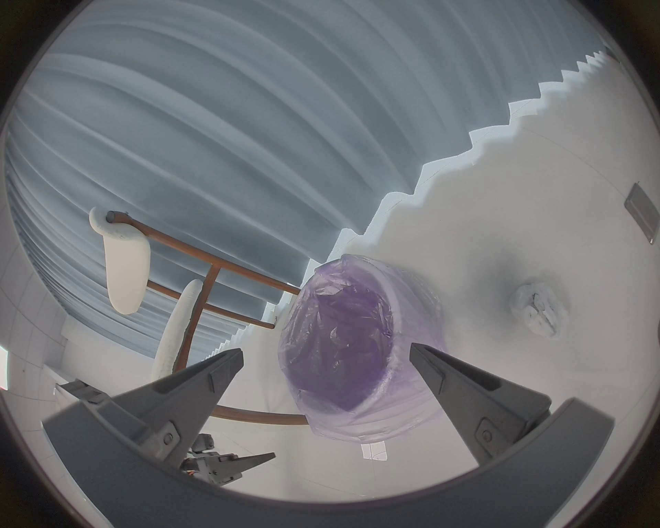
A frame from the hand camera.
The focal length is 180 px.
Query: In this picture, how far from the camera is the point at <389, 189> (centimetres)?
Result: Somewhere near 55.9 centimetres.
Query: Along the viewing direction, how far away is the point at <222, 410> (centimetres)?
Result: Looks like 26.0 centimetres.
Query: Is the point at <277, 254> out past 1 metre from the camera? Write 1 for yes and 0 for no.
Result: 0
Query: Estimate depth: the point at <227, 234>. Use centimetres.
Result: It's roughly 57.6 centimetres from the lens.
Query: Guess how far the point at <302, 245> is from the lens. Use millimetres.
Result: Estimated at 618 millimetres.
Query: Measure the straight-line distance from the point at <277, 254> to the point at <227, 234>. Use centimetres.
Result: I get 20.8 centimetres.
